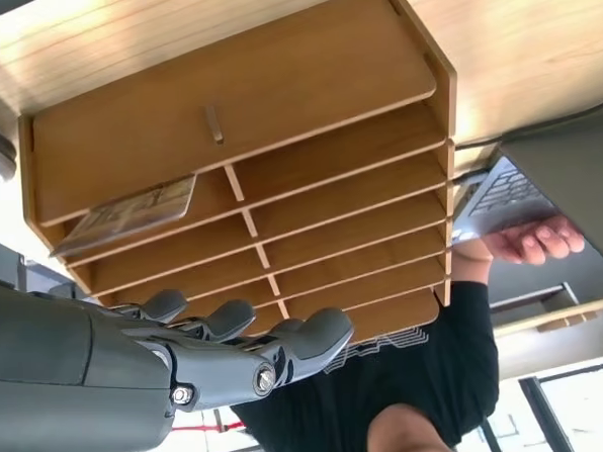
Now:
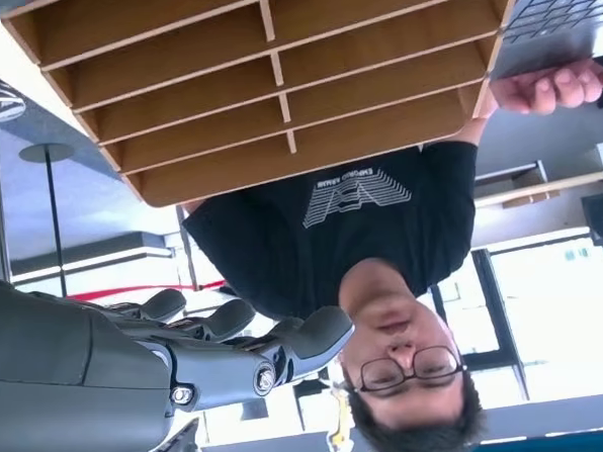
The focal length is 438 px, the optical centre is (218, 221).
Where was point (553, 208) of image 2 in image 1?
[595, 331]
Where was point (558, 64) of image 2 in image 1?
[540, 218]
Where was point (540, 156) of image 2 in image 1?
[565, 278]
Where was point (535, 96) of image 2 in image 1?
[524, 249]
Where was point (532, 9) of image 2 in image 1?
[495, 189]
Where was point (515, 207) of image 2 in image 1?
[552, 331]
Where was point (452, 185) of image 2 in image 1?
[468, 326]
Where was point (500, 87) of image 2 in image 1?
[490, 240]
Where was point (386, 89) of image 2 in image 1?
[364, 292]
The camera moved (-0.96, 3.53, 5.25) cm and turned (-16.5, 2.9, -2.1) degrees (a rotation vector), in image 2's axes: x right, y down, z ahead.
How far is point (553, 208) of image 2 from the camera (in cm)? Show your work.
Match in image 1: (595, 331)
Lens distortion: small
Corrected for the turn = (595, 331) rotated by (16.5, -2.9, 2.1) degrees = (545, 213)
Parallax in x = 545 - 553 = -8 px, too small to triangulate
Estimated depth ~ 237.3 cm
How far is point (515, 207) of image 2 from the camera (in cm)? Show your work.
Match in image 1: (552, 331)
Lens distortion: small
Corrected for the turn = (552, 331) rotated by (16.5, -2.9, 2.1) degrees = (507, 212)
Parallax in x = 507 - 515 = -8 px, too small to triangulate
Estimated depth ~ 242.3 cm
